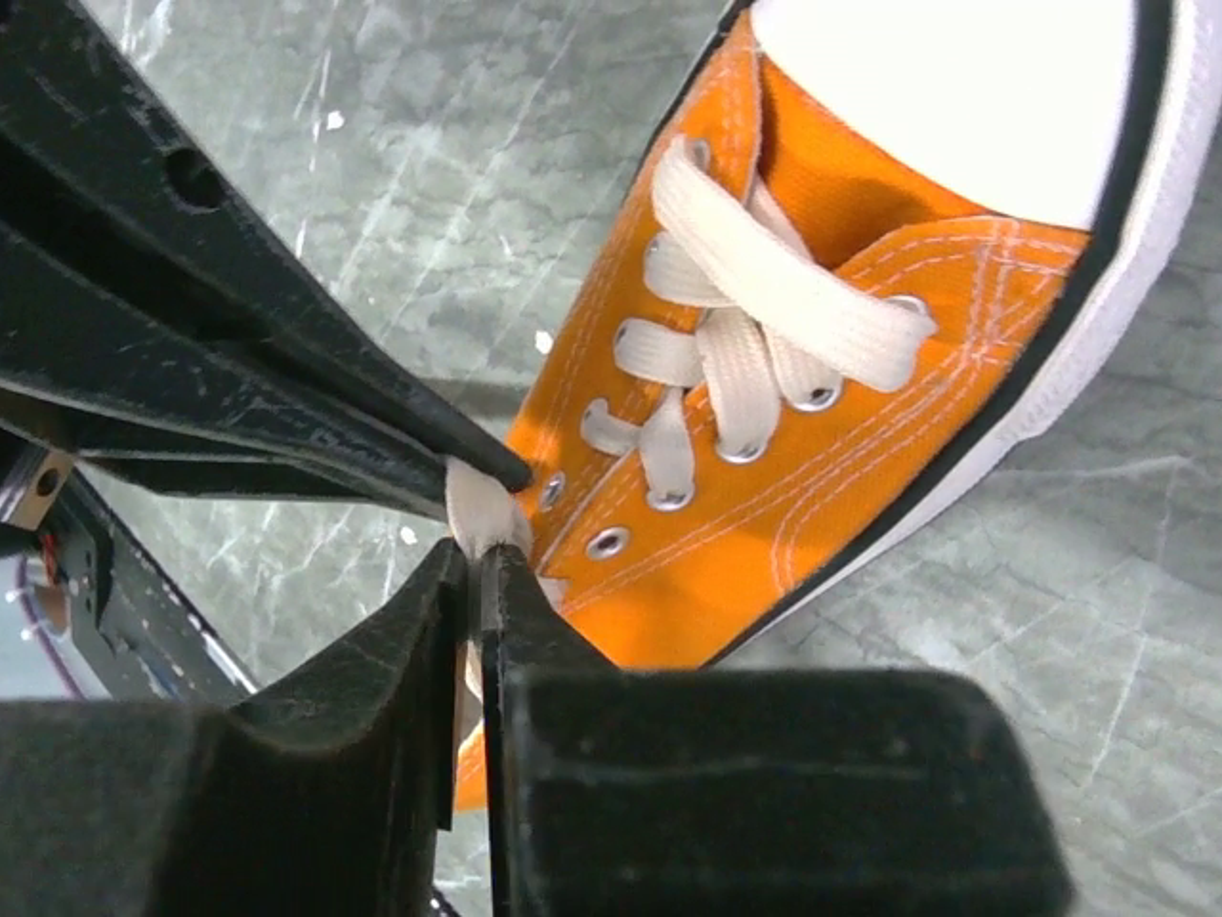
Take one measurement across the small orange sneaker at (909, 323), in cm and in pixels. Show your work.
True size ≈ 8.5 cm
Opposite edges: (632, 188), (1069, 402)
Apparent size = √((1069 − 632)² + (402 − 188)²) = 487 px
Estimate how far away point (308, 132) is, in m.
0.285
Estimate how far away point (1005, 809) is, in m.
0.031
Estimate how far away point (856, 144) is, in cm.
12.7
